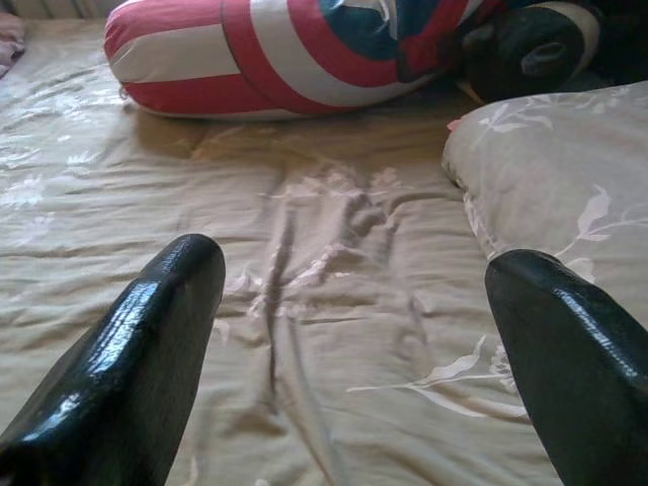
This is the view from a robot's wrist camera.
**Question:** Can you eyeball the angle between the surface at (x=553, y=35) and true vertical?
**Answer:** 53°.

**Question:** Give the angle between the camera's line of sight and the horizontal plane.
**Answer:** 43°.

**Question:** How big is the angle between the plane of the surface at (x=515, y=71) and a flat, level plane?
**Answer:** 85°.

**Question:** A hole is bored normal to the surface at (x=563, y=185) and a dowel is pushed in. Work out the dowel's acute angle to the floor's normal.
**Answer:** 8°.

